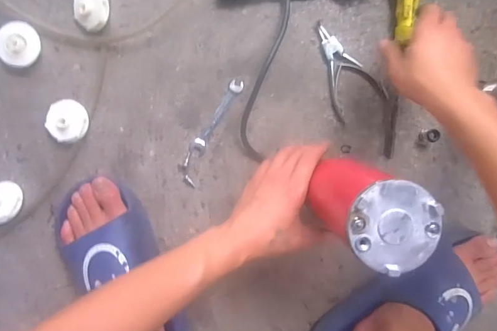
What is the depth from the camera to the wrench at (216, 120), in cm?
52.2
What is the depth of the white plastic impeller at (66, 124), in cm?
50.2
